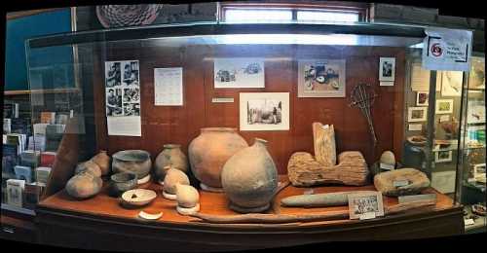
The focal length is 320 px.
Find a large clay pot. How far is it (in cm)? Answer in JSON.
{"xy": [250, 178], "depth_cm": 166.5}
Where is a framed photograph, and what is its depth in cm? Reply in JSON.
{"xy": [321, 78], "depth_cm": 177.9}
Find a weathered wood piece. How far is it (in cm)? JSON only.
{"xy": [301, 216], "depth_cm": 172.0}
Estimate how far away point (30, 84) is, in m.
1.88
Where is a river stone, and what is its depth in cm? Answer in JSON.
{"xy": [401, 175], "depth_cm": 193.6}
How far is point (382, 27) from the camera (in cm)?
177.5
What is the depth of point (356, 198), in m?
1.79
